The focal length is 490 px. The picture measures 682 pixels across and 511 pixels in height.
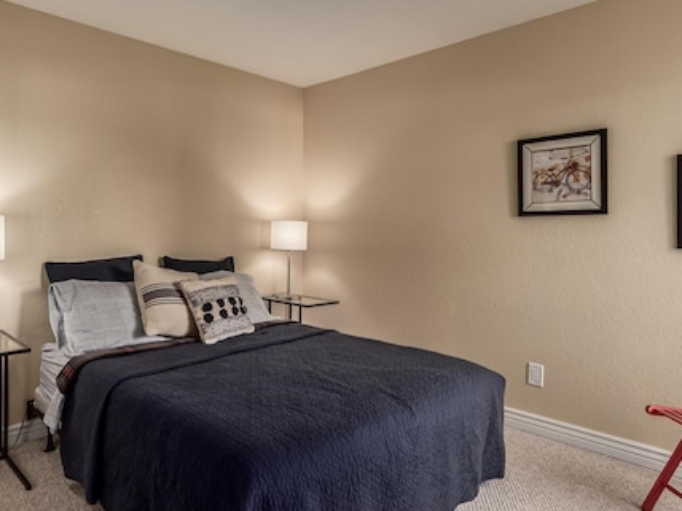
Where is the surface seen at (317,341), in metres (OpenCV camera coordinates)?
(-0.14, 0.46, 2.71)

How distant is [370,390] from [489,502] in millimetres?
895

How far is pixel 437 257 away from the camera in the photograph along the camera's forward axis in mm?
3567

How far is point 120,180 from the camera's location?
3040 millimetres

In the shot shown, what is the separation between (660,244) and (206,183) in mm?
2784

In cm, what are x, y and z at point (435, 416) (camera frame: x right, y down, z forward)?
(35, 62, 202)

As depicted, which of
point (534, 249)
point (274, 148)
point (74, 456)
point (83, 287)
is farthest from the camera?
point (274, 148)

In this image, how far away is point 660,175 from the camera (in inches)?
108

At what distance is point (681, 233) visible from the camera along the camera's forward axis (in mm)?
2680

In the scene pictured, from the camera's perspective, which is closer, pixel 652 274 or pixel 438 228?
pixel 652 274

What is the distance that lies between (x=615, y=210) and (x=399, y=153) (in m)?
1.46

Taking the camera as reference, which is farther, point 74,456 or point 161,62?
point 161,62

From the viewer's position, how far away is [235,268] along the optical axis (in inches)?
149

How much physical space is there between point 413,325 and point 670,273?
155 centimetres

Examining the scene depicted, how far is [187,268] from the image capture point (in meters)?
3.25

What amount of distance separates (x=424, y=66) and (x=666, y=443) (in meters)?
2.64

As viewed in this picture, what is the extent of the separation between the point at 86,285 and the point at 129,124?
3.77 feet

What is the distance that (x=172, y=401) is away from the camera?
69.2 inches

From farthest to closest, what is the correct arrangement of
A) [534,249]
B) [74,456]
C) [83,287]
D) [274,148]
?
[274,148] → [534,249] → [83,287] → [74,456]

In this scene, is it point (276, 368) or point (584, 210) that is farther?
point (584, 210)

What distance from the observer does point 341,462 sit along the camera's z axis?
160 cm

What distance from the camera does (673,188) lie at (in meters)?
2.71

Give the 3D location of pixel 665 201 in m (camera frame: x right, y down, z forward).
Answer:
(1.63, -0.29, 2.73)
